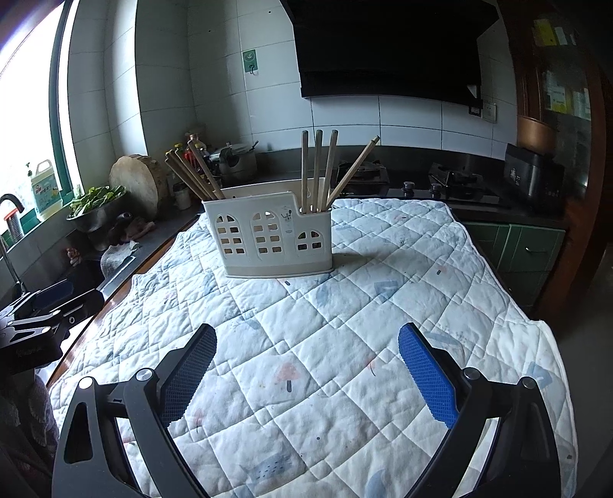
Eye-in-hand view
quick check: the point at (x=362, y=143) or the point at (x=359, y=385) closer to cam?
point at (x=359, y=385)
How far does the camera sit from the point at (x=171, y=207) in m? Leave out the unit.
0.896
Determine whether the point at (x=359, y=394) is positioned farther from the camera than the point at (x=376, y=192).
no
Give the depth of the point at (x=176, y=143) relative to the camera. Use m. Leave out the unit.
0.940
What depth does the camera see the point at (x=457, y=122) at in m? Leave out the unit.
0.857
